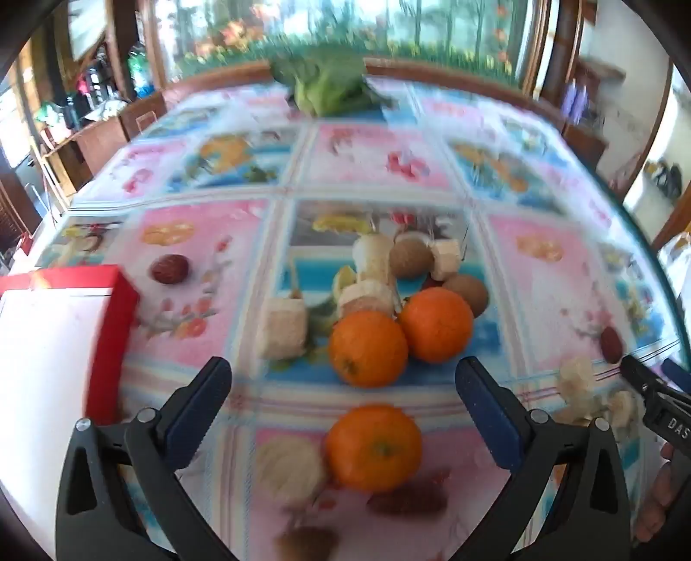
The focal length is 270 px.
Operator: How far into the scene is the surface at [389, 150], counting from the camera? Answer in millimetres. Reply in plain English.
Robot: The estimated depth of the surface at [389, 150] from the camera is 230 mm.
Operator: How far into the scene is the surface at [458, 344], counting from the camera? Answer in millimetres. Reply in plain English.
Robot: The estimated depth of the surface at [458, 344] from the camera is 99 mm.
Operator: How far into the scene is the surface at [430, 127], counting from the camera? Answer in millimetres. Reply in plain English.
Robot: The estimated depth of the surface at [430, 127] from the camera is 283 mm.
Operator: How far into the scene is the surface at [353, 59], counting from the camera? Answer in millimetres. Reply in plain English.
Robot: The estimated depth of the surface at [353, 59] from the camera is 234 mm.
Operator: How far into the scene is the surface at [386, 137], counting from the camera? Answer in millimetres. Reply in plain English.
Robot: The estimated depth of the surface at [386, 137] from the camera is 249 mm.
Operator: How far into the scene is the surface at [189, 155], counting from the camera? Answer in millimetres. Reply in plain English.
Robot: The estimated depth of the surface at [189, 155] from the camera is 231 mm.
Operator: Range to the surface at [387, 436]? Answer in millimetres. Reply in plain English.
Robot: In this image, the depth of the surface at [387, 436] is roughly 72 mm.
